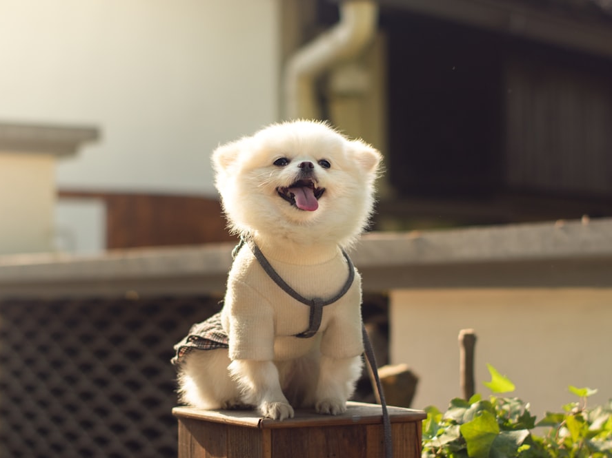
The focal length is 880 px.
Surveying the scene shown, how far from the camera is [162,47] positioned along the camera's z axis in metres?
8.59

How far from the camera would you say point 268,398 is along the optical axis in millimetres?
2034

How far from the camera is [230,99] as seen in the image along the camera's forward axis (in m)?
8.57

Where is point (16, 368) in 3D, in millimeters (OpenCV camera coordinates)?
(-1739, 843, 5294)

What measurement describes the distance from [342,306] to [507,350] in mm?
1358

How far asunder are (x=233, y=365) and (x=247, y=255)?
0.27 metres

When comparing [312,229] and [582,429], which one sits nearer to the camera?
[312,229]

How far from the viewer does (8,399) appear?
17.5ft

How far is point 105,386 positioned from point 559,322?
2819 mm

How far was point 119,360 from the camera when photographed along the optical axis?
4.76 metres

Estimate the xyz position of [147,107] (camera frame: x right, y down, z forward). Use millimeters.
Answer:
(-1531, -1184, 8543)

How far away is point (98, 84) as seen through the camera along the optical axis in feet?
27.7

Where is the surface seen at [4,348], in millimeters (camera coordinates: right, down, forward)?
(-1844, 734, 5379)

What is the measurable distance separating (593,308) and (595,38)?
5100mm

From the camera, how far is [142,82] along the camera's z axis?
28.1 feet

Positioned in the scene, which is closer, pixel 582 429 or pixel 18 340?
pixel 582 429

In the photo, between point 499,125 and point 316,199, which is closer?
point 316,199

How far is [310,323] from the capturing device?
205 cm

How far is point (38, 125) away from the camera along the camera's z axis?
5487 mm

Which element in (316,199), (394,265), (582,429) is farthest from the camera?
(394,265)

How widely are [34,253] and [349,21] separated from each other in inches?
116

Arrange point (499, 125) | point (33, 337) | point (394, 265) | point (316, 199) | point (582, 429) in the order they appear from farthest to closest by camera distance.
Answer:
point (499, 125)
point (33, 337)
point (394, 265)
point (582, 429)
point (316, 199)

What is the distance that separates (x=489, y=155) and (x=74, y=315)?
4.06 meters
